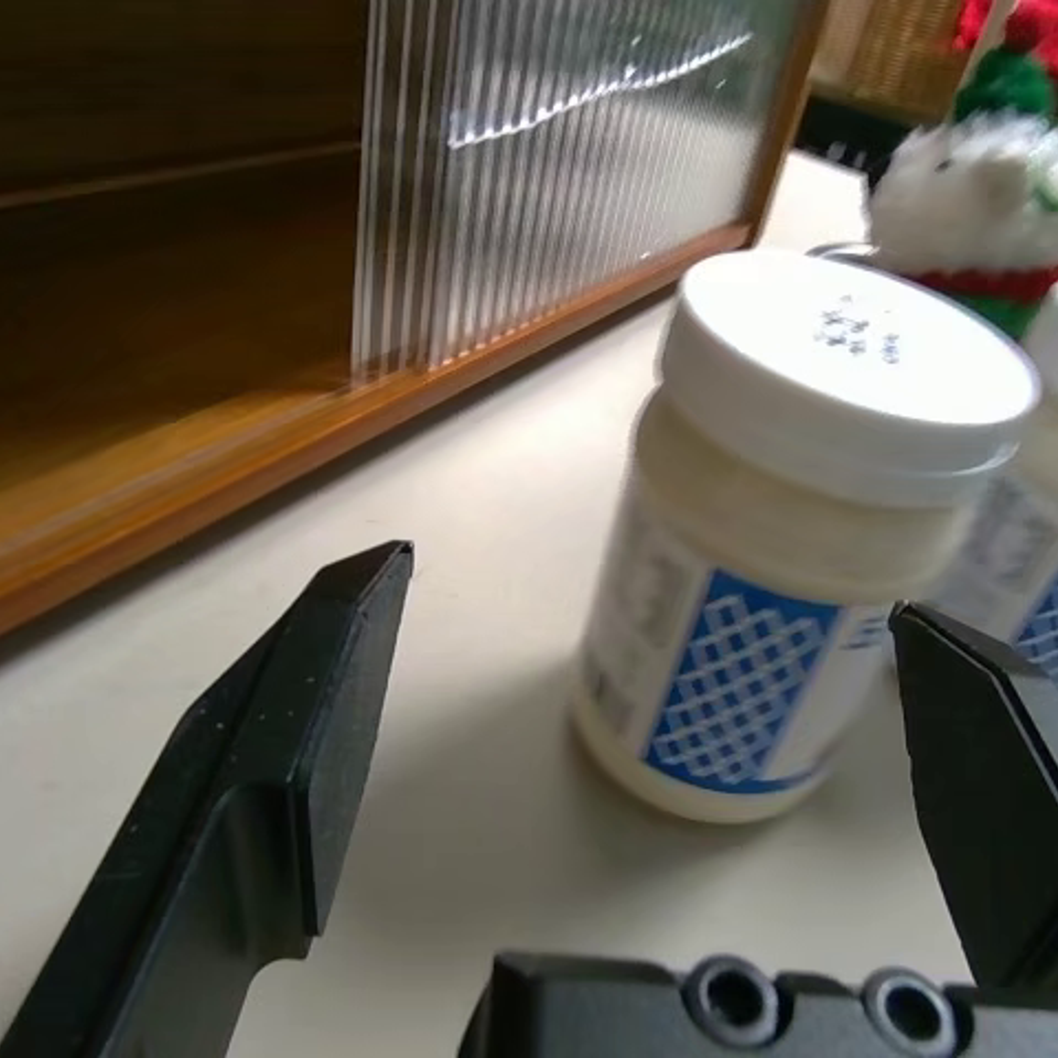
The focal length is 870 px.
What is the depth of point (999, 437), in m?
0.127
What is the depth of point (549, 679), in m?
0.197
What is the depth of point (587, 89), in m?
0.250
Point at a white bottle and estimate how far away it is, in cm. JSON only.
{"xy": [832, 417], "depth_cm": 11.9}
